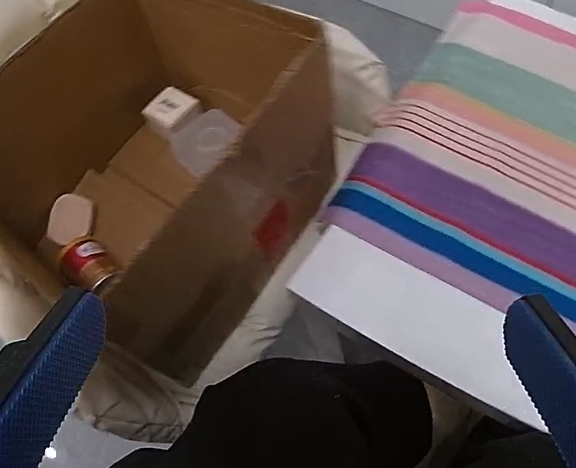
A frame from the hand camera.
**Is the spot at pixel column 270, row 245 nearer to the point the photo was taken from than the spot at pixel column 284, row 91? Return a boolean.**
false

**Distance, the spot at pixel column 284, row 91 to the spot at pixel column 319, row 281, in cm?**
18.6 cm

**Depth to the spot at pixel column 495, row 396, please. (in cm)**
36.8 cm

